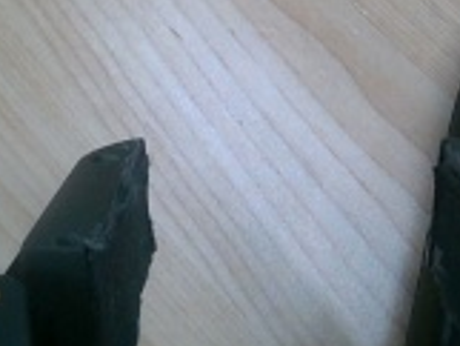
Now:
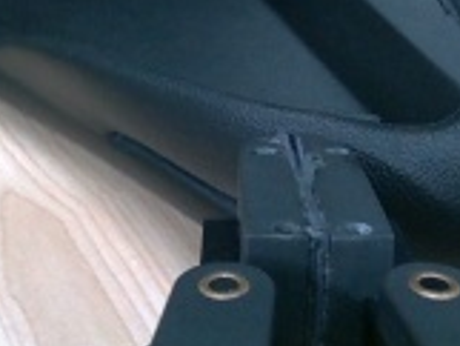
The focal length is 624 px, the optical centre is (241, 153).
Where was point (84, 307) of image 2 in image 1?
out of view
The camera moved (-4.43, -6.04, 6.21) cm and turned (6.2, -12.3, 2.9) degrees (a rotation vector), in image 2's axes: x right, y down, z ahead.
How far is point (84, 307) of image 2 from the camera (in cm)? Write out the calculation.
In image 1: out of view, so can't triangulate
Depth by eye ≈ 16.6 cm
